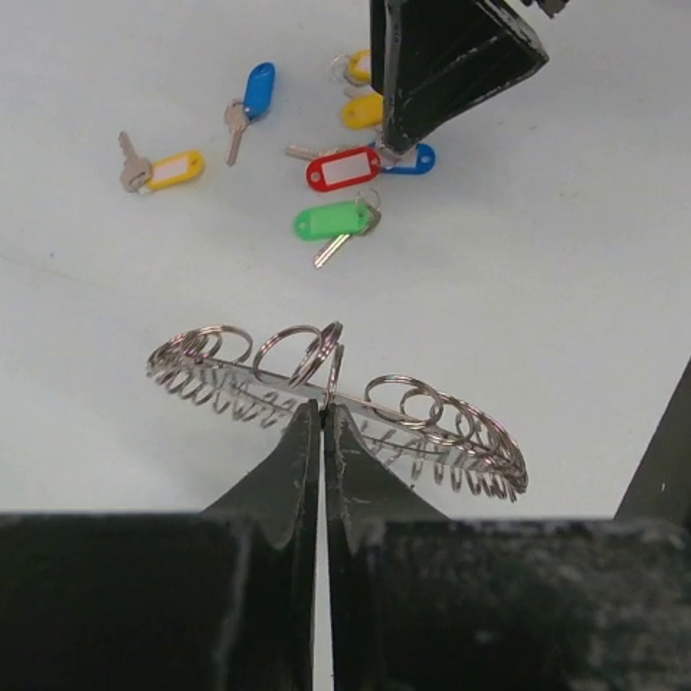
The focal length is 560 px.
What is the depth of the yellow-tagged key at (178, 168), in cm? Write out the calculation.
Physical size: about 4.0 cm
Endpoints: (152, 177), (204, 160)
Apparent size = sqrt((204 - 152)^2 + (177 - 160)^2) = 55 px
Depth = focal length * physical size / apparent size = 560 * 4.0 / 55 = 40.7 cm
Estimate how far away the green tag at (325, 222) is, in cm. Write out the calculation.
Physical size: about 5.2 cm
Endpoints: (294, 228), (372, 214)
Apparent size = sqrt((372 - 294)^2 + (228 - 214)^2) = 79 px
Depth = focal length * physical size / apparent size = 560 * 5.2 / 79 = 36.9 cm
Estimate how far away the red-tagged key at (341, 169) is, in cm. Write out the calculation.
Physical size: about 4.9 cm
Endpoints: (307, 178), (379, 160)
Apparent size = sqrt((379 - 307)^2 + (178 - 160)^2) = 74 px
Depth = focal length * physical size / apparent size = 560 * 4.9 / 74 = 37.1 cm
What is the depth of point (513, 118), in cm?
35.9
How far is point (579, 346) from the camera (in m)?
0.32
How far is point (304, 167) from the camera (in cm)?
38.1
